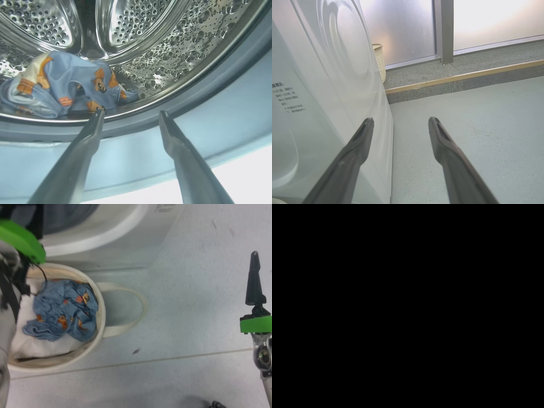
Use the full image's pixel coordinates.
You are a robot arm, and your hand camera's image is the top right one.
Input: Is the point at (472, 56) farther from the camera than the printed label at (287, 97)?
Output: yes
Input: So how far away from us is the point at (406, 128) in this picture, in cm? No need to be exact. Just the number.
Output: 76
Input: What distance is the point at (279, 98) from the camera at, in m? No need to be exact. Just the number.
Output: 0.18
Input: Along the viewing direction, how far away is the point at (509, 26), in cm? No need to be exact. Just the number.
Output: 110
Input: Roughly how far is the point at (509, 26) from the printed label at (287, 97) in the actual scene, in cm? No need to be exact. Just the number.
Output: 145
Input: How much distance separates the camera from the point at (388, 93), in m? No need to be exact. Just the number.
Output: 0.93
